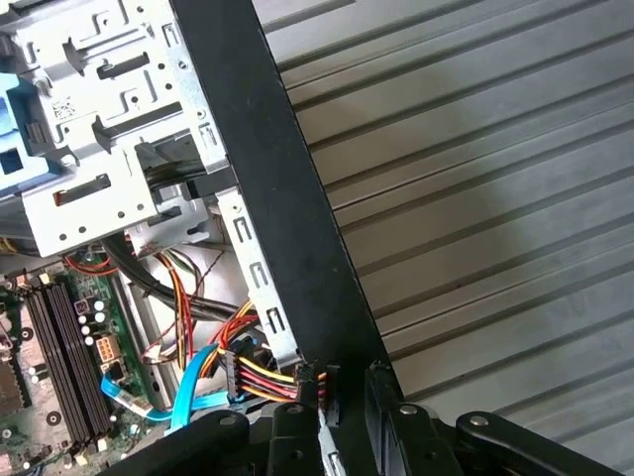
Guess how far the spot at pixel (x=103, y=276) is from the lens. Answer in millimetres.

332 millimetres

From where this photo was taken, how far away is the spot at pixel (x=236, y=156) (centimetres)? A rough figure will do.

18 centimetres

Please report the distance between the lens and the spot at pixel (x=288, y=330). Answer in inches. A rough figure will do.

7 inches

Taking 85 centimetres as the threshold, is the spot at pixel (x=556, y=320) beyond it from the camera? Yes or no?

no

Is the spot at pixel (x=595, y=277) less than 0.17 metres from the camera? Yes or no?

no

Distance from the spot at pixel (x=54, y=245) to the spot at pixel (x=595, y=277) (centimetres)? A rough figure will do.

41 centimetres

